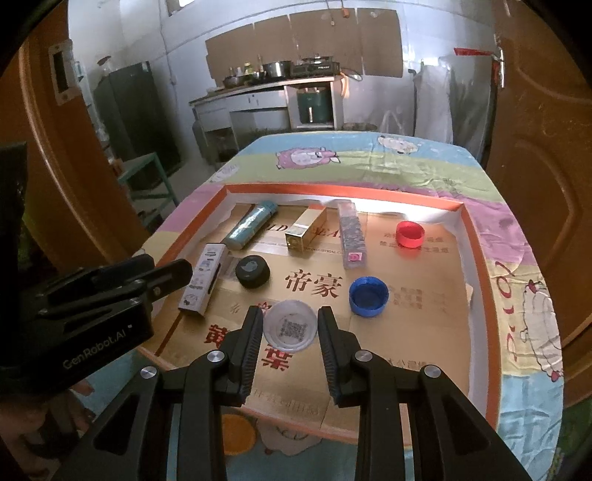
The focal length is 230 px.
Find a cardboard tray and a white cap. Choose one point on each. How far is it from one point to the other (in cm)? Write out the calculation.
Cardboard tray: at (426, 329), depth ≈ 14.6 cm
White cap: at (291, 325), depth ≈ 12.2 cm
Offset across the image ≈ 10.4 cm
Depth offset = 14.6 - 12.2 = 2.4 cm
Total distance = √(offset across the image² + depth offset²) = √(10.4² + 2.4²) = 10.7 cm
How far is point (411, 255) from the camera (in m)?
0.20
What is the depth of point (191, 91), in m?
1.87
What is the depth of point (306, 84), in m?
1.28
